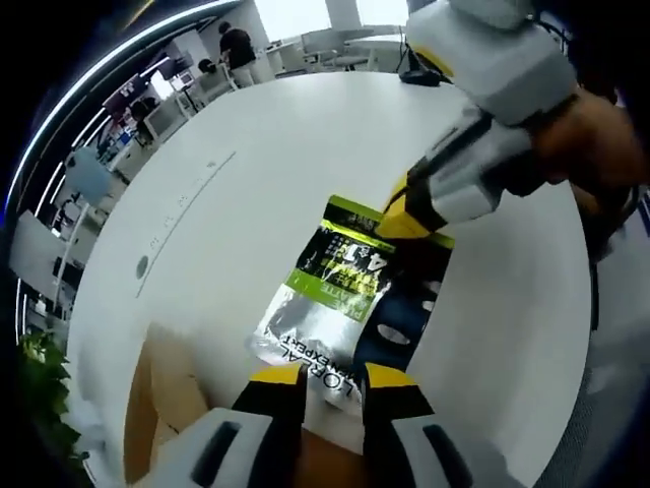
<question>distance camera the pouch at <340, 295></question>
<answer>Looks like 166 mm.</answer>
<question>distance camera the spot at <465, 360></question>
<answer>Looks like 128 mm.</answer>
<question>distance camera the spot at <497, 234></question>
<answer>Looks like 163 mm.</answer>
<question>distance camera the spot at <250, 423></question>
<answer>Looks like 55 mm.</answer>
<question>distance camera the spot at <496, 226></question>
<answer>Looks like 167 mm.</answer>
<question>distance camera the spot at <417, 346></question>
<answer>Looks like 141 mm.</answer>
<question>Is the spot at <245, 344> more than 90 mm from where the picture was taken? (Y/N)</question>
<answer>Y</answer>
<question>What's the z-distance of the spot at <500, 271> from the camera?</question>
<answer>149 mm.</answer>
